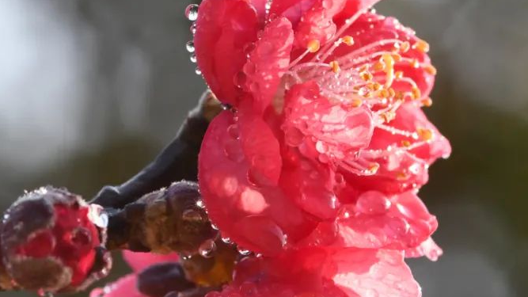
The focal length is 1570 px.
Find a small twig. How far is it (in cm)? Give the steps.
Position in the image: (167, 159)
Edge pixels: (112, 208), (222, 108)
Apparent size = sqrt((222 - 112)^2 + (208 - 108)^2) = 149 px
Actual size: about 1.1 cm
Depth = focal length * actual size / apparent size = 1570 * 1.1 / 149 = 11.6 cm
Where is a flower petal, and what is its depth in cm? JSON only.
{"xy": [229, 24], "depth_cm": 11.9}
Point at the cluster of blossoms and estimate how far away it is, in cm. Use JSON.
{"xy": [276, 218], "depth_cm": 11.1}
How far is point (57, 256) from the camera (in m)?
0.10
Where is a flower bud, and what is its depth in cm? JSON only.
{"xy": [48, 243], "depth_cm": 10.1}
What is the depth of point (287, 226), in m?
0.11
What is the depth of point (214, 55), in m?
0.12
